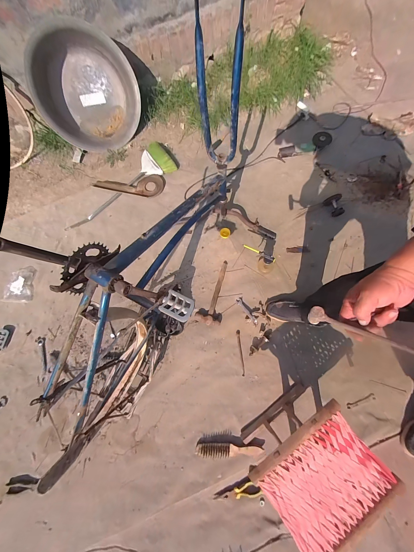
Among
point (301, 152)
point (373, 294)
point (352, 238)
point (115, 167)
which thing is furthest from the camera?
point (115, 167)

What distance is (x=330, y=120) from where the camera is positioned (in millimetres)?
1275

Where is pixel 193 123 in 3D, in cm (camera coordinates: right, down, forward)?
(-9.5, -107.0, 148.9)

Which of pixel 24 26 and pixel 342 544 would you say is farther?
pixel 24 26

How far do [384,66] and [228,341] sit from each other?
1.896 m

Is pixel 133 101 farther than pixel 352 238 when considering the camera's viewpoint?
Yes

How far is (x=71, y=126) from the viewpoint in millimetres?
1363

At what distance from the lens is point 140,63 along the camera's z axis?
4.515 feet

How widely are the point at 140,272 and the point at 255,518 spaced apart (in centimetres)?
109.4

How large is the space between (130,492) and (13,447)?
1.714 ft

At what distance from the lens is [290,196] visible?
1.179 m

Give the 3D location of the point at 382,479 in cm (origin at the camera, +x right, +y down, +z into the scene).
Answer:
(45.3, 52.4, 54.6)

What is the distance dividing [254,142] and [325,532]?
1.671 meters

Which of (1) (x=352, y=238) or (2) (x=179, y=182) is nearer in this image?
(1) (x=352, y=238)

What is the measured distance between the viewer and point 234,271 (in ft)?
3.521

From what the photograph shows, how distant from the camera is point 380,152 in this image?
45.66 inches

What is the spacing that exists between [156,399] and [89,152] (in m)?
1.546

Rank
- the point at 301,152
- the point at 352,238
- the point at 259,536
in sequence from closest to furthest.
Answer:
the point at 259,536
the point at 352,238
the point at 301,152

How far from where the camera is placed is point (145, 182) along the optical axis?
4.290 ft

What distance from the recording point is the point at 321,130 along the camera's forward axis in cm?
122.7

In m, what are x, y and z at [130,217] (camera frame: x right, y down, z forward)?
(-0.453, -0.346, 1.253)

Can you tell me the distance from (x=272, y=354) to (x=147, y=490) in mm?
710

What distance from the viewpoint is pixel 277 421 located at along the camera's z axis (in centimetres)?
84.9
